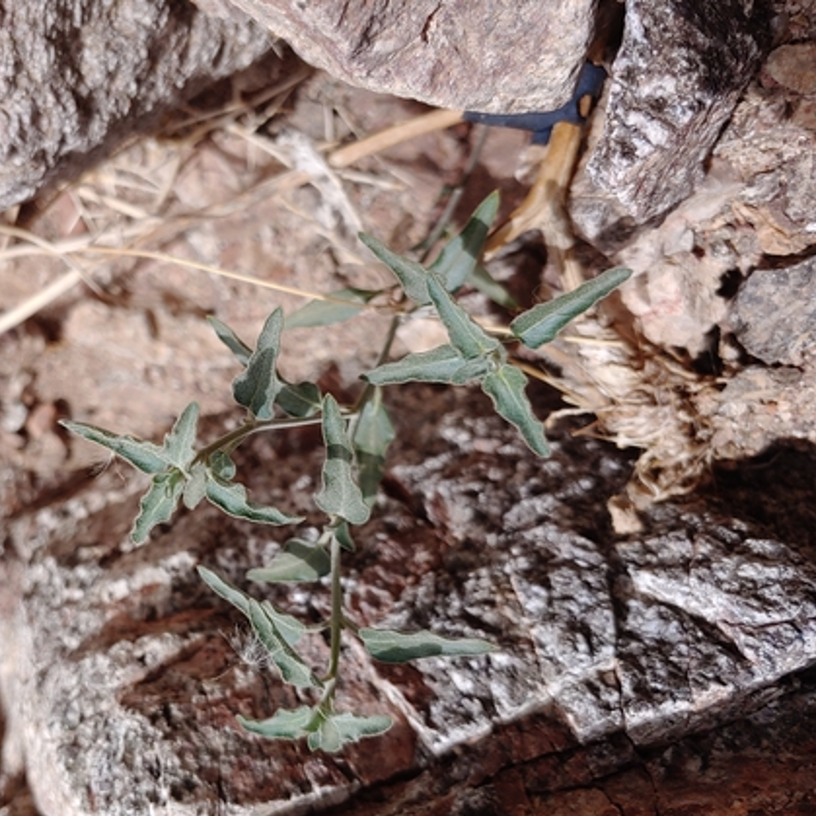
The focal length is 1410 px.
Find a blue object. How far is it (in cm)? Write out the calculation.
Position in the image: (550, 117)
Edge pixels: (470, 121), (604, 80)
Apparent size = √((604 - 470)² + (121 - 80)²) = 140 px
Physical size ≈ 2.9 cm
Depth = focal length · physical size / apparent size = 1410 · 2.9 / 140 = 29.2 cm
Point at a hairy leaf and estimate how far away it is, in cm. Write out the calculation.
Position in the image: (417, 645)
Edge pixels: (361, 639), (493, 649)
Apparent size = √((493 - 361)² + (649 - 639)²) = 132 px
Physical size ≈ 2.5 cm
Depth = focal length · physical size / apparent size = 1410 · 2.5 / 132 = 26.7 cm
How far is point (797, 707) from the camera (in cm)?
27.5
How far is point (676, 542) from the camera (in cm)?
29.0
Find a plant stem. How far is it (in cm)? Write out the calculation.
Position in the image: (258, 427)
Edge pixels: (195, 454), (357, 406)
Apparent size = √((357 - 195)² + (454 - 406)²) = 169 px
Physical size ≈ 3.2 cm
Depth = focal length · physical size / apparent size = 1410 · 3.2 / 169 = 26.7 cm
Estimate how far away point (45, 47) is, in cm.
28.4
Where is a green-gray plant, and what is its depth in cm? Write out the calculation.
Position in the image: (343, 462)
Edge pixels: (242, 723), (495, 197)
Apparent size = √((495 - 242)² + (723 - 197)²) = 584 px
Physical size ≈ 11.0 cm
Depth = focal length · physical size / apparent size = 1410 · 11.0 / 584 = 26.6 cm
